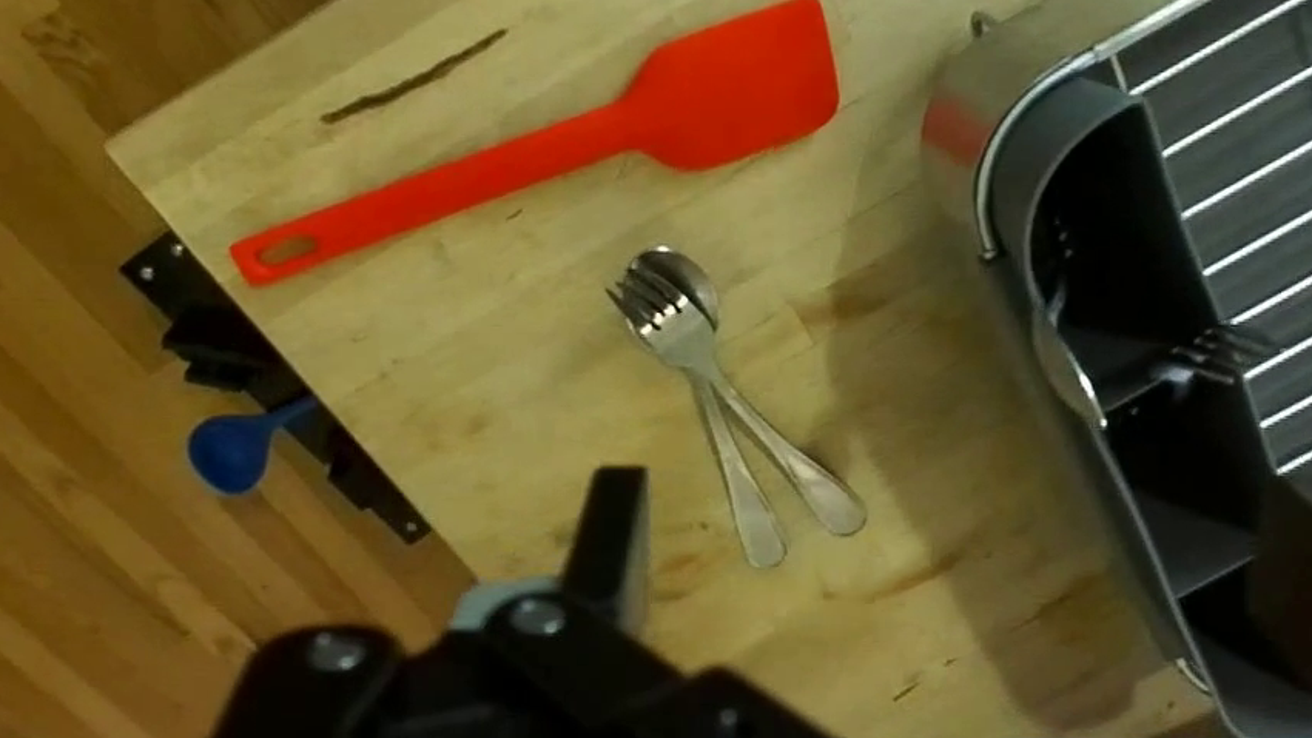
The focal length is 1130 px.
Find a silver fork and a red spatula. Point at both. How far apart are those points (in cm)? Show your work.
Silver fork: at (672, 332), depth ~ 50.8 cm
Red spatula: at (742, 88), depth ~ 46.5 cm
Offset in the image plane ~ 10.3 cm
Depth offset = 50.8 - 46.5 = 4.3 cm
Distance = sqrt(offset in the image plane**2 + depth offset**2) = sqrt(10.3**2 + 4.3**2) = 11.2 cm
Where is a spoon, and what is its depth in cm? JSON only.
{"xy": [734, 481], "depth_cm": 55.6}
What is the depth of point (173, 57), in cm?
127.0
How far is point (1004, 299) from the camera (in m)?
0.398
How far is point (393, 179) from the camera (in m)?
0.468
